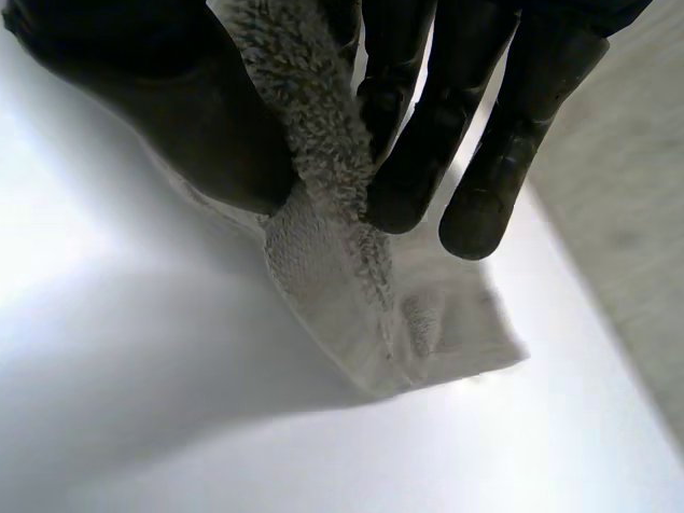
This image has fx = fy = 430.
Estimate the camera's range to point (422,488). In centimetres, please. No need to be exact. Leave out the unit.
24
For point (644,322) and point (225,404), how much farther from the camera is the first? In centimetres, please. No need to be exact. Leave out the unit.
34
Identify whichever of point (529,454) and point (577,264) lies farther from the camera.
point (577,264)
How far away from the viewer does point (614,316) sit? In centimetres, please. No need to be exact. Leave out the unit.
56
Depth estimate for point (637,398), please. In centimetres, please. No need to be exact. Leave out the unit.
52
